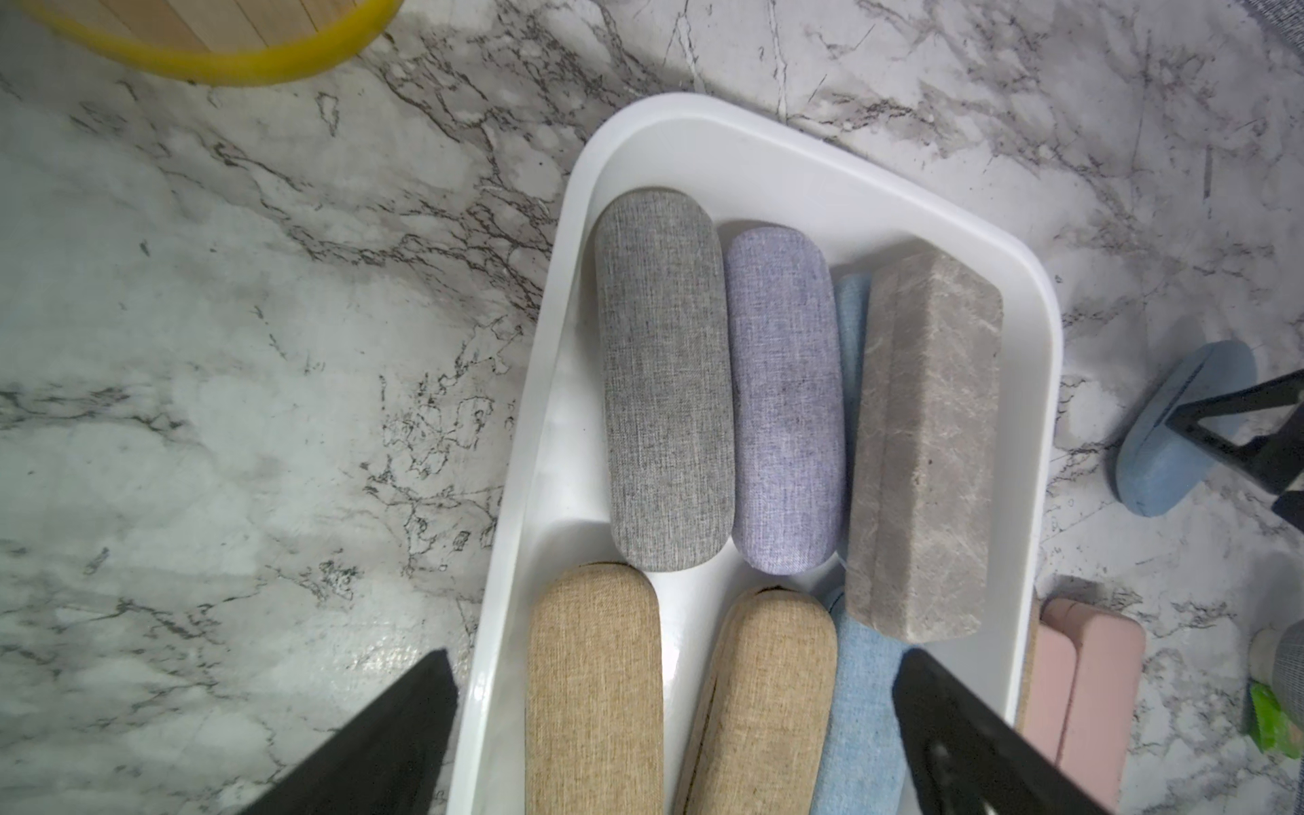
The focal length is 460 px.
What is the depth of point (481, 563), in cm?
20.9
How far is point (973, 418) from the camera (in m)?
0.206
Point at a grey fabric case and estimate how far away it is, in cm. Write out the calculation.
Location: (663, 318)
Opposite edges: (604, 383), (730, 375)
Span in pixels = sqrt((730 - 604)^2 + (383 - 375)^2) = 126 px
Real span ≈ 5.6 cm
Distance = focal length * real span / span in pixels = 460 * 5.6 / 126 = 20.4 cm
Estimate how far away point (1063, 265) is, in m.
0.323
